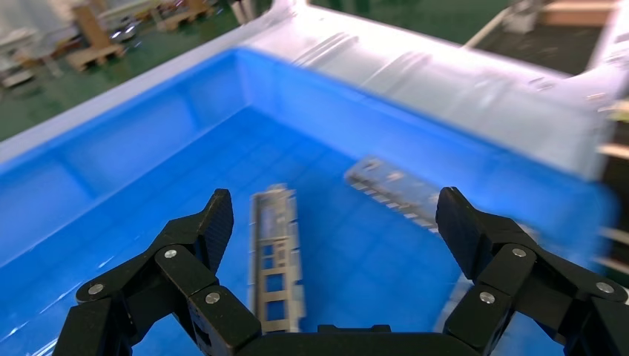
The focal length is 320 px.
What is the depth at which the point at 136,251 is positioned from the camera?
0.861 feet

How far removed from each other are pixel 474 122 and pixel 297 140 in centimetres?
20.0

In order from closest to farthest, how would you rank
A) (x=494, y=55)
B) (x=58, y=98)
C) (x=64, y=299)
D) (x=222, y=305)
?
(x=222, y=305) < (x=64, y=299) < (x=494, y=55) < (x=58, y=98)

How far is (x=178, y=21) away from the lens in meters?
3.856

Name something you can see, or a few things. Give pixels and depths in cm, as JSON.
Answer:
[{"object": "plate", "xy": [401, 189], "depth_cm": 27.5}]

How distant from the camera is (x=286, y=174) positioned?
312 mm

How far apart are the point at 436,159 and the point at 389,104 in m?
0.061

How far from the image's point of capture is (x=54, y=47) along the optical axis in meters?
3.393

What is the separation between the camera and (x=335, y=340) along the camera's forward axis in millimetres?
70

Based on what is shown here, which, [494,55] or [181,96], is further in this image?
[494,55]

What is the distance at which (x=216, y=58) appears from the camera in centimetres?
33.6

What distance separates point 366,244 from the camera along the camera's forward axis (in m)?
0.257

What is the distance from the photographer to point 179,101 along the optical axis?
0.322 metres

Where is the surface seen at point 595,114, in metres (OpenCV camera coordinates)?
(0.311, -0.075, 0.355)

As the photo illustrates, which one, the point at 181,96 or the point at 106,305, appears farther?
the point at 181,96

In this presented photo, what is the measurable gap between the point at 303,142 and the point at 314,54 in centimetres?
20.3

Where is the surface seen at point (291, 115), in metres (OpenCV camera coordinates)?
(-0.025, -0.072, 0.351)

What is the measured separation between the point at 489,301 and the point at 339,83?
24.4 centimetres
